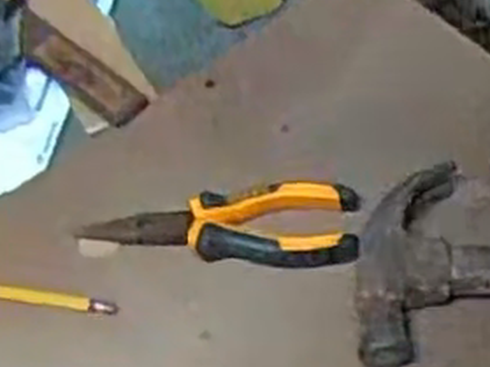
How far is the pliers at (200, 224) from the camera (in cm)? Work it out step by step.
Opposite edges: (75, 235), (359, 235)
Physical size across the line of sight: about 16.5 cm
Size in the image = 359 - 75 = 284 px
Focal length: about 1080 px
Depth = focal length * physical size / size in the image = 1080 * 16.5 / 284 = 62.7 cm
